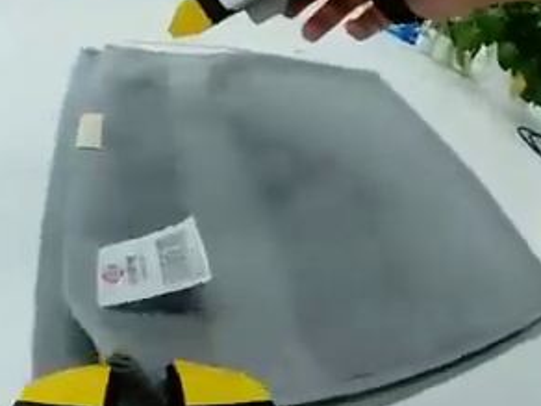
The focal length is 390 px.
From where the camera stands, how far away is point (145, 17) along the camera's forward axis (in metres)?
0.468

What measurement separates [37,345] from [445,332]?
212 mm

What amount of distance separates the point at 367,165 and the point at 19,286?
0.871 ft

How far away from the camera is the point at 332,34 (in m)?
0.678

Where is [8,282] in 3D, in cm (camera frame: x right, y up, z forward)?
(-11.3, -3.7, 14.3)

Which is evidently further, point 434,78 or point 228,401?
point 434,78

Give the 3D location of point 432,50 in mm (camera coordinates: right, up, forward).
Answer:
(413, 348, 846)

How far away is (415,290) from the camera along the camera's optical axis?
0.743 ft

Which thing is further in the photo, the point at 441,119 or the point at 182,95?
the point at 441,119

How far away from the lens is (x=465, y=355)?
200 mm

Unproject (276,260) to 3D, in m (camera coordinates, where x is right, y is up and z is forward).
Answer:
(0.004, -0.030, 0.209)

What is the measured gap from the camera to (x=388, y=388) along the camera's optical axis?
17.0cm

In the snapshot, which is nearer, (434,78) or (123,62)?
(123,62)

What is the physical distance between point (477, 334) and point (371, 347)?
87 mm

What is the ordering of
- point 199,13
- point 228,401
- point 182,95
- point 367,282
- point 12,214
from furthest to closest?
point 182,95 > point 199,13 > point 367,282 > point 12,214 > point 228,401

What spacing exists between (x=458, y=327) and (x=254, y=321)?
13.3 cm

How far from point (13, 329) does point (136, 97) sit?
214 mm

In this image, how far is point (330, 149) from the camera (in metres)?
0.321

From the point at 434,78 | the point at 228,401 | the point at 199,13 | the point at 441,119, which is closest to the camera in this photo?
the point at 228,401

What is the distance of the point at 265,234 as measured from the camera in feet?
0.725

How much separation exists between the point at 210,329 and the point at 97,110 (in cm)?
18.8

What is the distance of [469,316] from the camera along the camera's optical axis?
22.4 centimetres

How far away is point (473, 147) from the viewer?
0.460 m
